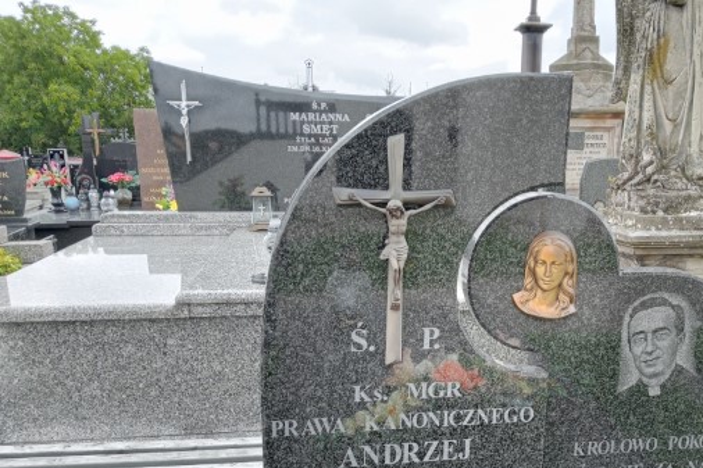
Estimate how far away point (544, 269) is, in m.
1.317
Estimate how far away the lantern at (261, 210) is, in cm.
516.6
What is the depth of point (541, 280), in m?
1.317
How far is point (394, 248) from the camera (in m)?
1.174
